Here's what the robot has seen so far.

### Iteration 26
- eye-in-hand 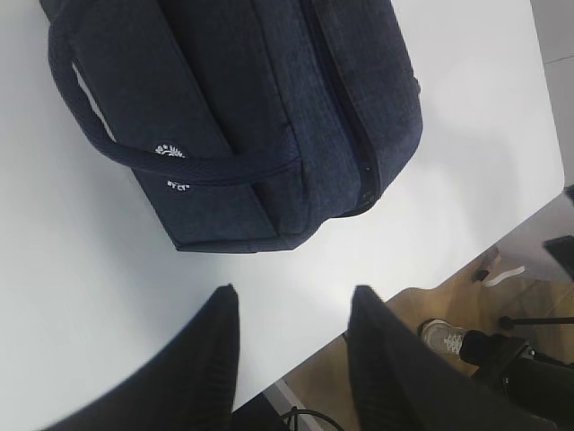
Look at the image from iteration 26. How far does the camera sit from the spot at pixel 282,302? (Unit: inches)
16.7 inches or so.

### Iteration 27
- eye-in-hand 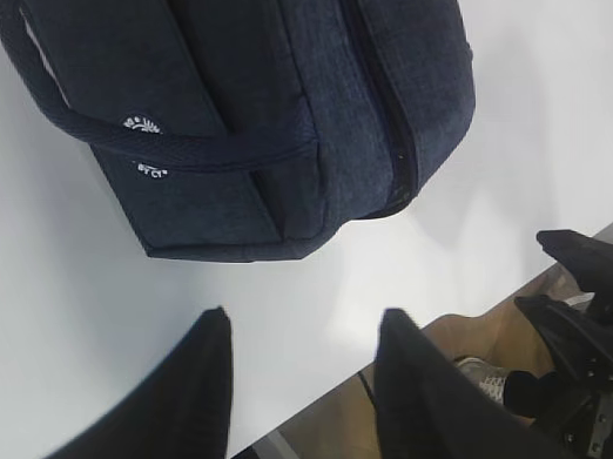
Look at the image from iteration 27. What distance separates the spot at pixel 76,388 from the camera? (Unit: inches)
The depth is 13.4 inches.
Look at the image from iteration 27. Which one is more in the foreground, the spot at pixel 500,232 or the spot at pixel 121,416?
The spot at pixel 121,416, I think.

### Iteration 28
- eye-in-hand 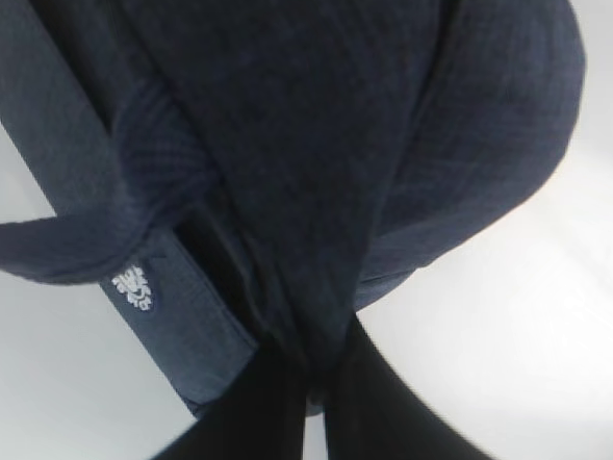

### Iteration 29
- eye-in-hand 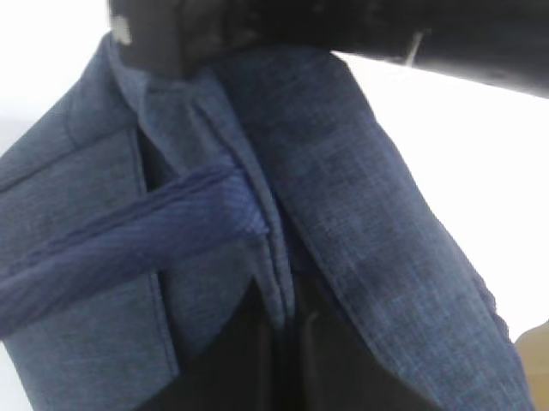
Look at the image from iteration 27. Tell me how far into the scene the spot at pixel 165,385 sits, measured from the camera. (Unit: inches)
Estimated at 3.4 inches.
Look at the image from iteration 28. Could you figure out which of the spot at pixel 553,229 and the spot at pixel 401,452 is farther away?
The farther one is the spot at pixel 553,229.
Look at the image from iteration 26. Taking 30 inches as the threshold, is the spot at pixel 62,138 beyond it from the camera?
nope
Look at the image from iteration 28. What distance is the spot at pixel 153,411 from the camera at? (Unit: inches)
That's 9.9 inches.
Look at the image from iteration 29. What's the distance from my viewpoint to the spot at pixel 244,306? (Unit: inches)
Close to 3.8 inches.
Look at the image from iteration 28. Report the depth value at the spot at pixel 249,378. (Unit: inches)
About 3.4 inches from the camera.
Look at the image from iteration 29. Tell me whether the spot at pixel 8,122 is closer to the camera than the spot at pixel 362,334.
nope
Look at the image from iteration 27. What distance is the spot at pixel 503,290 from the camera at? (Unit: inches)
Close to 23.4 inches.
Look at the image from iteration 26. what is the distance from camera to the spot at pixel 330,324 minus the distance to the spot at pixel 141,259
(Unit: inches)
It's 4.5 inches farther away.
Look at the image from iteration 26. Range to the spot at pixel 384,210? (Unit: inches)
The camera is 20.0 inches from the spot at pixel 384,210.
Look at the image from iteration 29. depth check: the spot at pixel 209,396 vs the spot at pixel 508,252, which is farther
Looks like the spot at pixel 508,252.
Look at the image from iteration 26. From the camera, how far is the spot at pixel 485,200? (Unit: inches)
Approximately 24.8 inches.
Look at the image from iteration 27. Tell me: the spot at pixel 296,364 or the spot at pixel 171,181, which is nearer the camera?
Looks like the spot at pixel 171,181.
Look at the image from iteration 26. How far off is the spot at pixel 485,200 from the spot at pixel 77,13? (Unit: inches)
~22.5 inches
